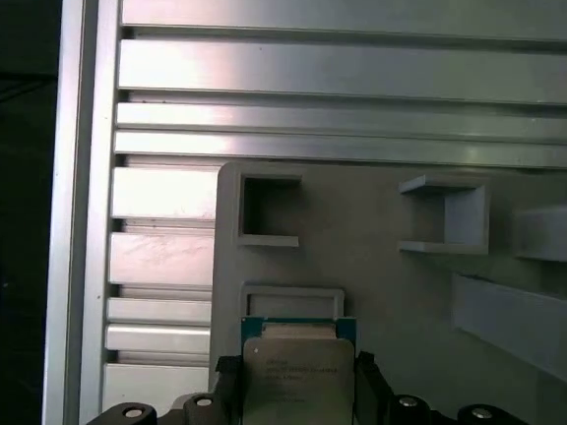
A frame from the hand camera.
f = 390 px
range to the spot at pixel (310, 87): 24cm
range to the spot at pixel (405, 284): 23cm
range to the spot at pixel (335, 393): 15cm
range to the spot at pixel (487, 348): 23cm
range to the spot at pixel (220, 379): 14cm
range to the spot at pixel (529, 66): 24cm
